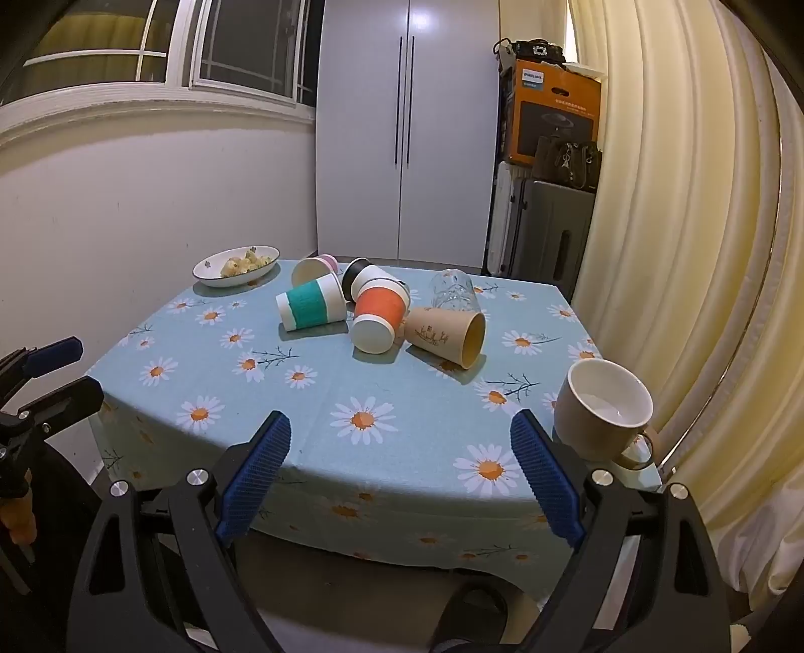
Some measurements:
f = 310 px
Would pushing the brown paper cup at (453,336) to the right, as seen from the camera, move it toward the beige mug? Yes
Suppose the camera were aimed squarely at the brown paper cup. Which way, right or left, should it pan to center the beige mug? Right
